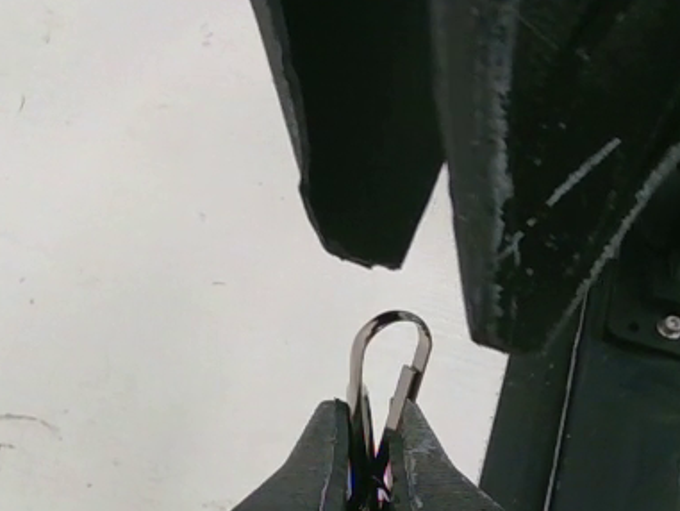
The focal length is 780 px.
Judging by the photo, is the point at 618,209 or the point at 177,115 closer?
the point at 618,209

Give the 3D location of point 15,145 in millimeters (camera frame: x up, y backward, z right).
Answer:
(68, -504, -203)

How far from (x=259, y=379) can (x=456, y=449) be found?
0.354 ft

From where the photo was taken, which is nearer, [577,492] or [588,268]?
[588,268]

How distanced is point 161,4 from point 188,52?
59 mm

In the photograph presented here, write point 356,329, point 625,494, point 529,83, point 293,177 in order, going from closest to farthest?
point 529,83 → point 625,494 → point 356,329 → point 293,177

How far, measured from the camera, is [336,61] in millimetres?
113

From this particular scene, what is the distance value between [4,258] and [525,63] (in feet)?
1.40

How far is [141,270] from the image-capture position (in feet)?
1.46

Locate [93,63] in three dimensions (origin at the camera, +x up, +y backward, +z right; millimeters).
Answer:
(130, -553, -167)

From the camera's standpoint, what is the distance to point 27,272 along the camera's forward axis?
44.4cm

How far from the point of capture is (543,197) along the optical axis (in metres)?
0.09

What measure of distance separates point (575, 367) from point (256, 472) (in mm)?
182

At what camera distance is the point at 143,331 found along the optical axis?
421 mm

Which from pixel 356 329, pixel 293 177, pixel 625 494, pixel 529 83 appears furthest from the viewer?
pixel 293 177

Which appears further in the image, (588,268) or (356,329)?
(356,329)

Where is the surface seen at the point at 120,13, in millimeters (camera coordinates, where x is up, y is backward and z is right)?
(174, -587, -158)

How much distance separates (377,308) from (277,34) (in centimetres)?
33.4

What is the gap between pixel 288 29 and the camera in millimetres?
108

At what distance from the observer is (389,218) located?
0.414 ft

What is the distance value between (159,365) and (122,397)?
25 mm

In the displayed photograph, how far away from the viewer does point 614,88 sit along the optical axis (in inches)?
3.40

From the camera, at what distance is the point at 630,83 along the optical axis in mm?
87
